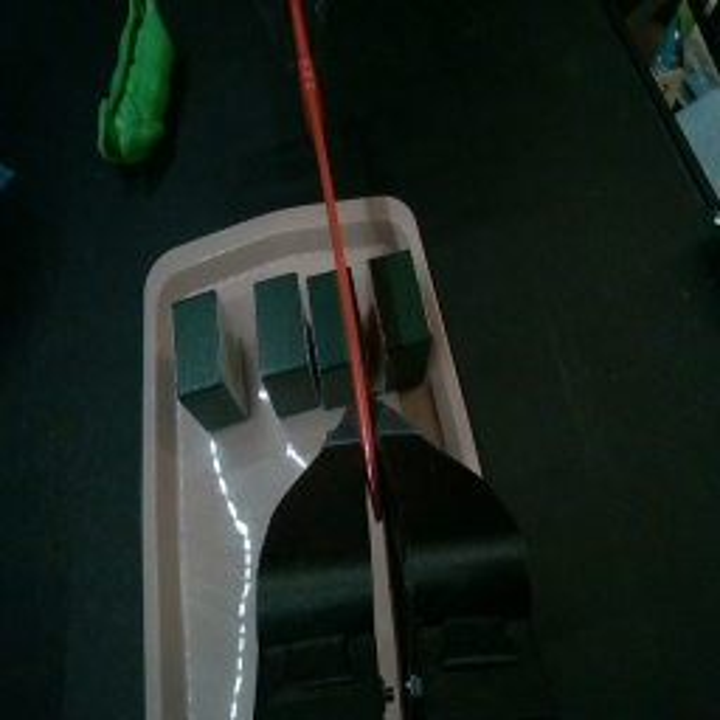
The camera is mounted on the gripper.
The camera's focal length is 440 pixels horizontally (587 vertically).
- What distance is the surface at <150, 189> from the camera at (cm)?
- About 30cm
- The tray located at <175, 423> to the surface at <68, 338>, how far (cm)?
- About 8cm
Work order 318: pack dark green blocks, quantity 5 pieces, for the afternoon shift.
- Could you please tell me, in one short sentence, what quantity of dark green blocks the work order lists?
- The work order lists 5 pieces.
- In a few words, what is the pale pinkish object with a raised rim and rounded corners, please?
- A shallow tray
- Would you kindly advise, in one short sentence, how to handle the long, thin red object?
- Please move it slowly and avoid bending it, as it is long and slender.
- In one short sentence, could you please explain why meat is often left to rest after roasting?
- Resting helps the meat keep its juices when it is carved.
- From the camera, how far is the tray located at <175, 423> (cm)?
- About 24cm
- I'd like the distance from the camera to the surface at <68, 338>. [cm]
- About 26cm
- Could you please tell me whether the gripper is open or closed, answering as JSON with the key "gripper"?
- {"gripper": "closed"}
